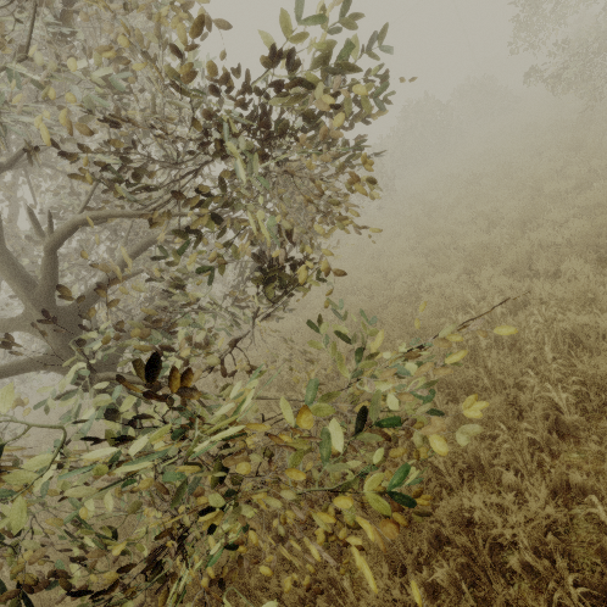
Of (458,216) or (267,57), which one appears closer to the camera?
(267,57)

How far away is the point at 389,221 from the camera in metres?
14.3

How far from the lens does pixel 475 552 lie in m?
2.84

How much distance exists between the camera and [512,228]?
8.55 meters

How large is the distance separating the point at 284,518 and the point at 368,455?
0.63 metres

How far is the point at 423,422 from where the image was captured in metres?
2.58

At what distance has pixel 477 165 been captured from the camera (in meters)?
15.9

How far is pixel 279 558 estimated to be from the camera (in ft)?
12.6

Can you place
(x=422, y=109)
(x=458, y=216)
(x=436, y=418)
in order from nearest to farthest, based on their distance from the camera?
(x=436, y=418), (x=458, y=216), (x=422, y=109)

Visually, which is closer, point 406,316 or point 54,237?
point 54,237

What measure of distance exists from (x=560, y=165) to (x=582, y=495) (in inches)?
366

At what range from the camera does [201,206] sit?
109 inches

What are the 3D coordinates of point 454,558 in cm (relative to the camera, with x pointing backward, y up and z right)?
(-305, -209, 123)

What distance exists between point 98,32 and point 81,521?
9.85 metres

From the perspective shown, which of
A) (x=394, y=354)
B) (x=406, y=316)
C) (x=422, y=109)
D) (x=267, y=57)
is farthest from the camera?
(x=422, y=109)

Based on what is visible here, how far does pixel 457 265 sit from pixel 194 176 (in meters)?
6.13

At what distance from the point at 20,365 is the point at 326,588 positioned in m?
4.57

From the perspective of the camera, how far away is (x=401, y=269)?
920cm

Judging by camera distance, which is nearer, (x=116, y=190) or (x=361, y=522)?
(x=361, y=522)

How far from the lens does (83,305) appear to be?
211 inches

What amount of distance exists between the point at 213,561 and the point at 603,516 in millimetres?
2688

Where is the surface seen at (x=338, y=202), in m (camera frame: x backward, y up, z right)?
(-3.05, 0.76, 0.27)

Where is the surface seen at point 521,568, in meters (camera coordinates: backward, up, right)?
(-2.87, -2.04, 1.67)
